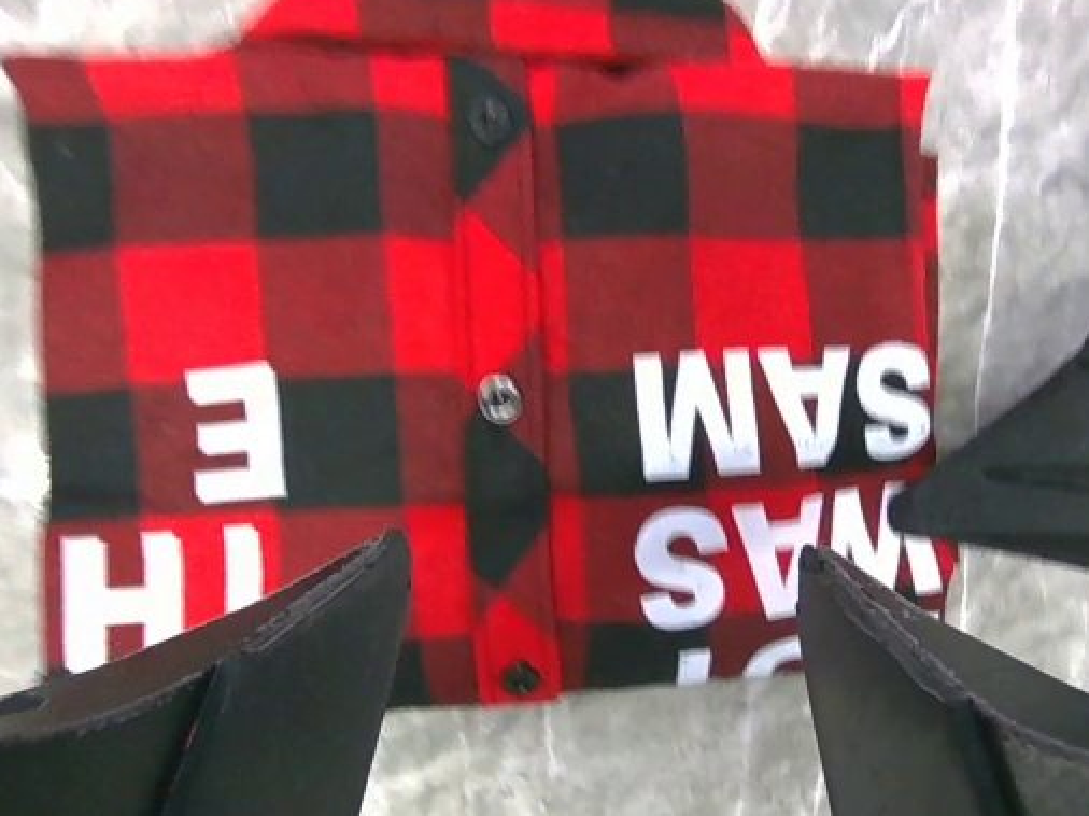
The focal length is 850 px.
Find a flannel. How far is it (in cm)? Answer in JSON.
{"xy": [481, 259], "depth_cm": 24.3}
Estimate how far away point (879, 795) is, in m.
0.101
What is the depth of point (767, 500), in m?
0.258
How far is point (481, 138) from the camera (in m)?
0.246
